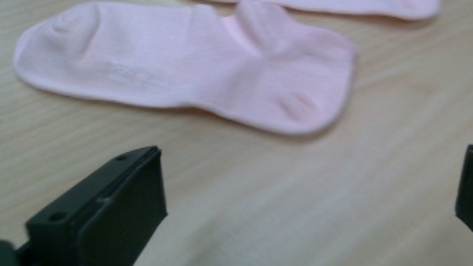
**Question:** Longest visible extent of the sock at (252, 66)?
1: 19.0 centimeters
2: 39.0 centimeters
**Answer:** 1

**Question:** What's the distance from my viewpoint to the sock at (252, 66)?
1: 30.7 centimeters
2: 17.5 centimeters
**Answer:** 2

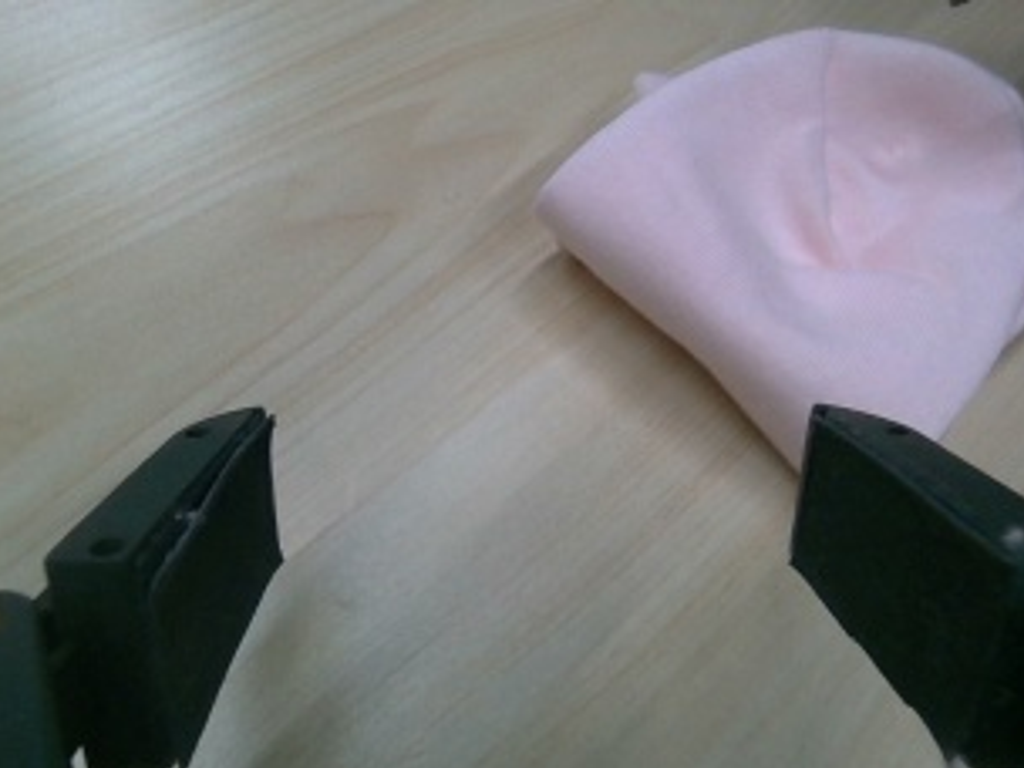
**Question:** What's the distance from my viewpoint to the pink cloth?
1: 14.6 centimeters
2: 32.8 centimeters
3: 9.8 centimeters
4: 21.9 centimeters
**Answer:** 1

